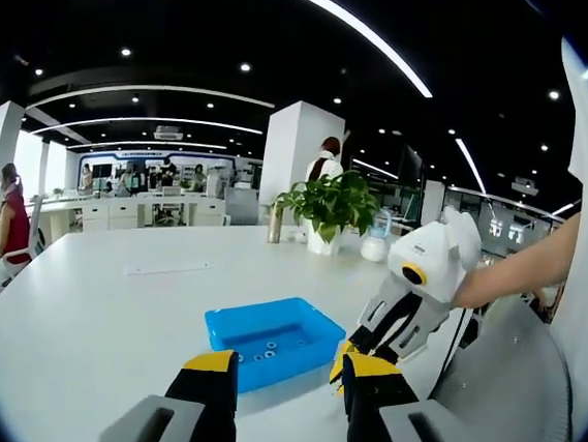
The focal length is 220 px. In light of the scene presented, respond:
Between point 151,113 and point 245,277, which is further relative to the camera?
point 151,113

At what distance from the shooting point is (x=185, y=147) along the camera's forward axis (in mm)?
4720

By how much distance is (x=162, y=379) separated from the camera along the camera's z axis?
7.03 inches

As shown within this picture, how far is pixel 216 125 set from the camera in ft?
14.69

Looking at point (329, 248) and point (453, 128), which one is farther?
point (453, 128)

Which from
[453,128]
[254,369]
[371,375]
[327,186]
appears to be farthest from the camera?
[453,128]

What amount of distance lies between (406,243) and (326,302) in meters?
0.33

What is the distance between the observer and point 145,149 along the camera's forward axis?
14.117ft

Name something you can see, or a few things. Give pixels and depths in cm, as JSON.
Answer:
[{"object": "container", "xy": [269, 336], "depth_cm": 30.7}]

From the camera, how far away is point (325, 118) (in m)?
3.38

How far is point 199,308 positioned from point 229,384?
34.6 cm

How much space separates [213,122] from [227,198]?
2.80m

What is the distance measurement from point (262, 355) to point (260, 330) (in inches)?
2.03

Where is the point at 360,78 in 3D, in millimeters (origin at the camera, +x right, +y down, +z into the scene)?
(868, -1951, 2379)

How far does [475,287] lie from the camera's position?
0.554 feet

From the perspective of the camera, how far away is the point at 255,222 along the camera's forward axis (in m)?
2.88

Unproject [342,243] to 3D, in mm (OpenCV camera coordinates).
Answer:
(254, 116, 1111)

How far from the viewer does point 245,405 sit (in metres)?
0.17
